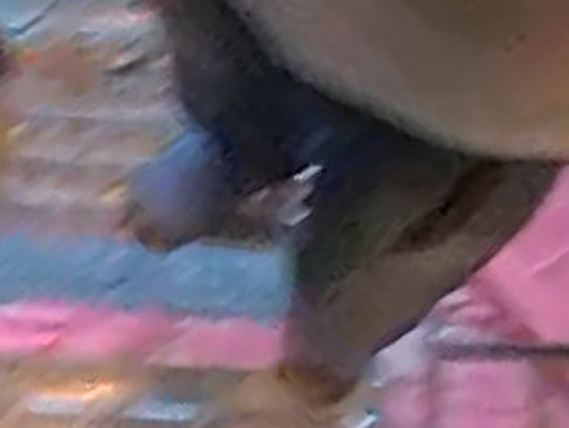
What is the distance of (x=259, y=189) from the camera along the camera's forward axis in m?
1.468

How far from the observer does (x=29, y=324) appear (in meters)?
1.429

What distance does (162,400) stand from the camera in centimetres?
143.7

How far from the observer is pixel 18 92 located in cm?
144.1

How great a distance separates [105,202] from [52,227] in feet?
0.272

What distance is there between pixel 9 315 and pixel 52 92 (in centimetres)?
32.4

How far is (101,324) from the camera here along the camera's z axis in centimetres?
145.4

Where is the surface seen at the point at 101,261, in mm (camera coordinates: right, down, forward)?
(-260, 69, 1457)

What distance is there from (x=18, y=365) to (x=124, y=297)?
6.87 inches

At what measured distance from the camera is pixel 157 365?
4.750 feet

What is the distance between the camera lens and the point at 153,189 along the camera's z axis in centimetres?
144.5

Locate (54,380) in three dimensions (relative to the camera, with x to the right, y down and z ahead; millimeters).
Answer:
(-319, 232, 1427)

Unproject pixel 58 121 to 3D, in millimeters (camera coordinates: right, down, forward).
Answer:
(-327, -133, 1463)

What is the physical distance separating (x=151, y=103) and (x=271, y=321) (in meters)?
0.357

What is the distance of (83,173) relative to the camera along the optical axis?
1.470m

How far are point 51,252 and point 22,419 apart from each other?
233 mm

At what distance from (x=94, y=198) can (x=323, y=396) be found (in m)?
0.421

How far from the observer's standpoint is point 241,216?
1472 millimetres
